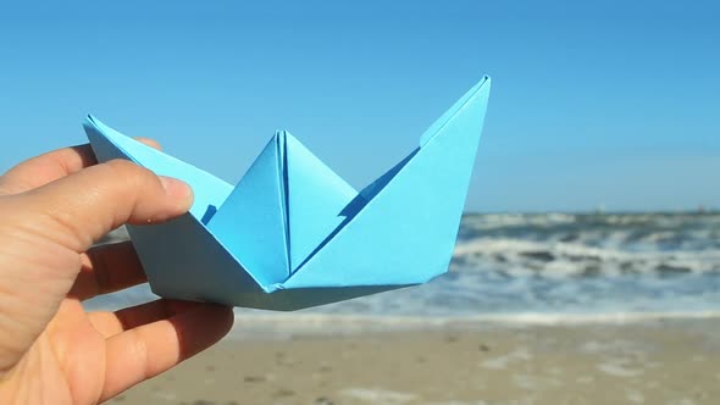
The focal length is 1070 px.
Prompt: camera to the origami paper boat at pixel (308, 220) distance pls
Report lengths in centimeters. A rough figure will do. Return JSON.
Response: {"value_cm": 40}

